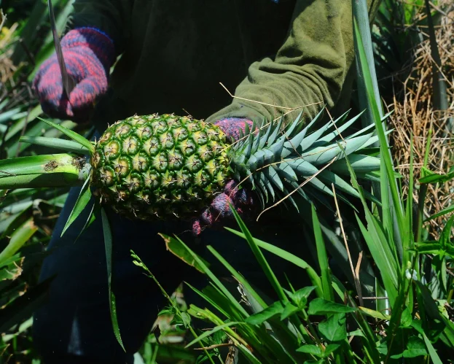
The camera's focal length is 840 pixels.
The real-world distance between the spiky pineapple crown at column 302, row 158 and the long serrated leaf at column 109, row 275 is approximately 264 mm.
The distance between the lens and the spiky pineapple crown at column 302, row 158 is 991 mm.
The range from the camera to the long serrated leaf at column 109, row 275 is 986 mm.
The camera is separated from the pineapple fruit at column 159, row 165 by 988 mm.
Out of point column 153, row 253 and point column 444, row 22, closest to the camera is point column 153, row 253.
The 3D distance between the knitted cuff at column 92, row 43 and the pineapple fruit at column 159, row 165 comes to 341 mm.
